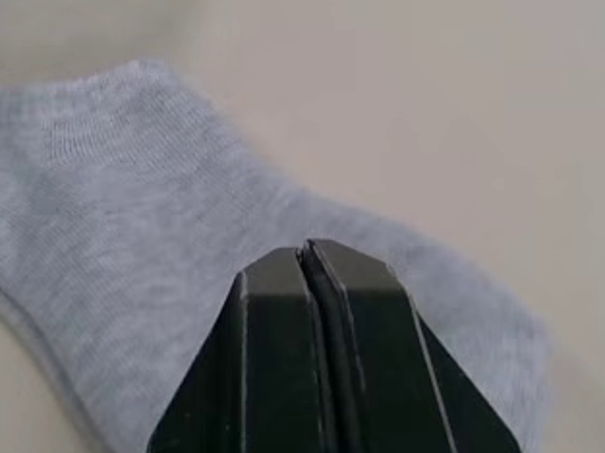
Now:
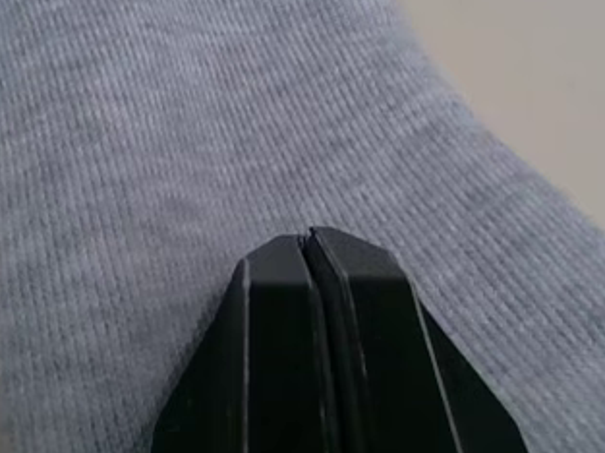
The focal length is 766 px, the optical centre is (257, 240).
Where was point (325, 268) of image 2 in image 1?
on the gripper
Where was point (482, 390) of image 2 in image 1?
on the gripper
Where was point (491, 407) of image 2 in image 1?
on the gripper
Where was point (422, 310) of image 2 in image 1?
on the gripper
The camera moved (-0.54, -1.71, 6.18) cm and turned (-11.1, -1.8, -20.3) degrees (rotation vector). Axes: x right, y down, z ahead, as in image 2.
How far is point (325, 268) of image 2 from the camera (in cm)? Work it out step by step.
Match in image 1: it moves with the camera, so can't triangulate
Depth ≈ 7.4 cm
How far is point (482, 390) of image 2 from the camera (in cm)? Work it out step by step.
Match in image 1: it moves with the camera, so can't triangulate
Depth ≈ 6.6 cm
